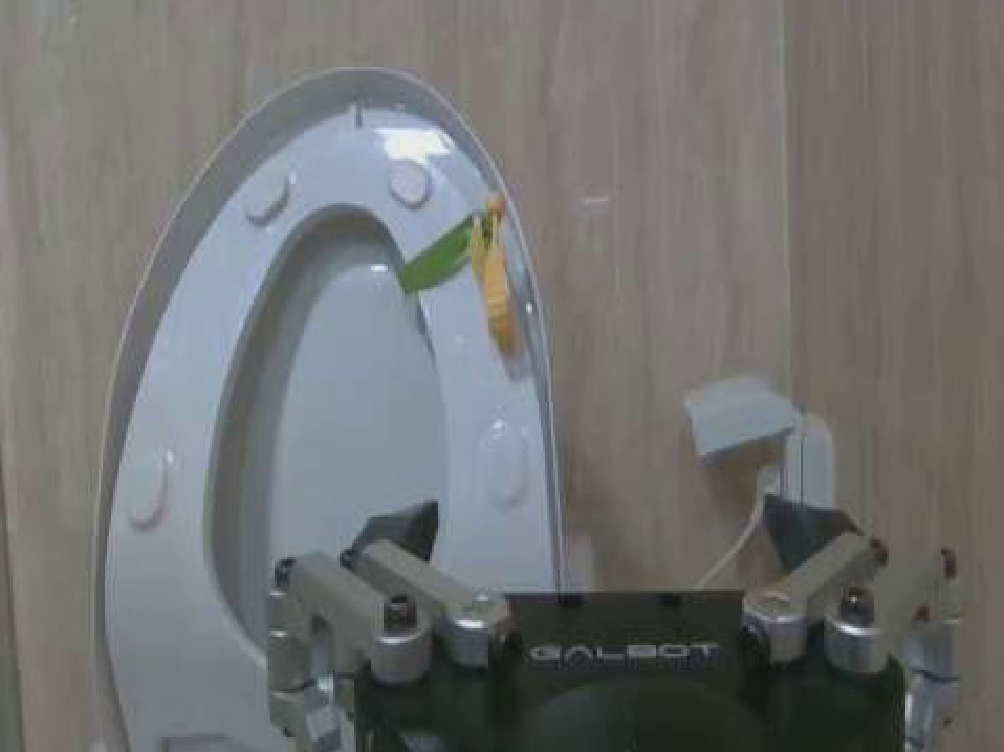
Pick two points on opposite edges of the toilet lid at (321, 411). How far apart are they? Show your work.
True size ≈ 37.9 cm
Edges: (108, 423), (547, 399)
Apparent size = sqrt((547 - 108)^2 + (423 - 399)^2) = 440 px
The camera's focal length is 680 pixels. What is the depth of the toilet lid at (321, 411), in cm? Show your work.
Depth = focal length * true size / apparent size = 680 * 37.9 / 440 = 58.6 cm
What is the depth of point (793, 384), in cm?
88.0
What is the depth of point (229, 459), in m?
0.572
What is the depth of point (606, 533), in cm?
88.5
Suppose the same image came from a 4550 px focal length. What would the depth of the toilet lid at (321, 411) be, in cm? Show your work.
Depth = focal length * true size / apparent size = 4550 * 37.9 / 440 = 391.9 cm
